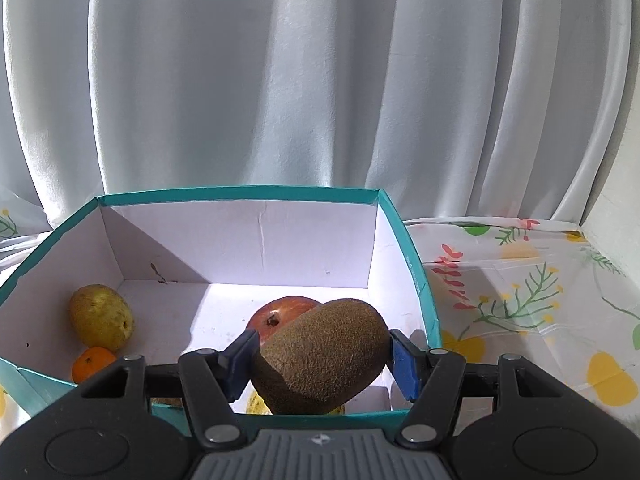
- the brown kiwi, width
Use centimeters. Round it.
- Approximately 4cm
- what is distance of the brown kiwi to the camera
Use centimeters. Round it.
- Approximately 11cm
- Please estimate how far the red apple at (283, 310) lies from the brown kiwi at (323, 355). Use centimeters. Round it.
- Approximately 12cm
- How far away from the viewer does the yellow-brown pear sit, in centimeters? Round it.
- Approximately 23cm
